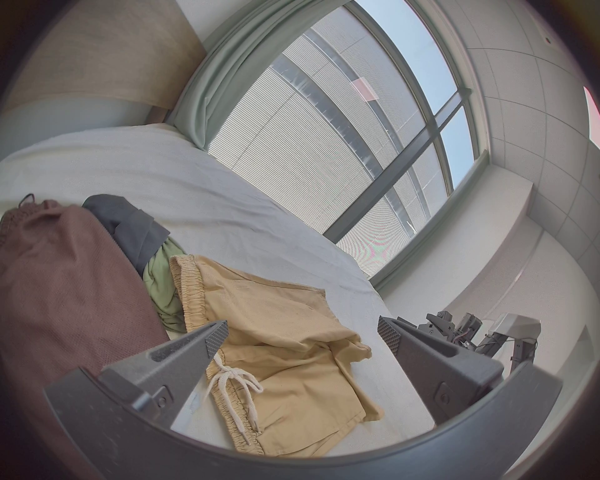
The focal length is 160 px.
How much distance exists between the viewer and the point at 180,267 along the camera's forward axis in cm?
19.0

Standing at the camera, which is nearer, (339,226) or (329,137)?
(329,137)

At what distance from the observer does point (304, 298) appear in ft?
1.479

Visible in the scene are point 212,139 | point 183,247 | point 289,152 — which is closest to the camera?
point 183,247

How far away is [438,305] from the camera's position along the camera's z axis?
4.680 feet

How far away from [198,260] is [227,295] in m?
0.072

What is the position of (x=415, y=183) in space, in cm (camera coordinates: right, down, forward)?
(123.9, -61.5, 145.9)

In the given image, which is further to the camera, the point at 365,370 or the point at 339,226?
the point at 339,226

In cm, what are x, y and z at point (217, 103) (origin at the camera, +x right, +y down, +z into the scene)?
(-46.3, -77.0, 67.3)

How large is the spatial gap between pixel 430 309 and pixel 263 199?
210.6 centimetres

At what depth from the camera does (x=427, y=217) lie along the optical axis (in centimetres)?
174.6

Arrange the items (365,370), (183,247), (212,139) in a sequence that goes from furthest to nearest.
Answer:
1. (212,139)
2. (365,370)
3. (183,247)

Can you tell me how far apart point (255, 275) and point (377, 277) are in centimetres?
196.6

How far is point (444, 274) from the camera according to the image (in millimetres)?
1496

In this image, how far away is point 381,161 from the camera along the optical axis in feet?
4.378

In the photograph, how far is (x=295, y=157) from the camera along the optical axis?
1.114 metres

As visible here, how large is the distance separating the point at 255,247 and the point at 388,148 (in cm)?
153.0

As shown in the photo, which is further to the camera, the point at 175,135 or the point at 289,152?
the point at 289,152

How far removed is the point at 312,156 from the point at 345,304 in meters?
1.045

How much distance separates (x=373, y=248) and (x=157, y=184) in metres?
1.908

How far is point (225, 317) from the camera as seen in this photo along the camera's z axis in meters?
0.178

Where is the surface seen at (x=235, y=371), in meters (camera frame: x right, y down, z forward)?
(-0.080, 0.160, 0.157)

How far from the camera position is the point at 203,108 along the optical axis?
24.67 inches
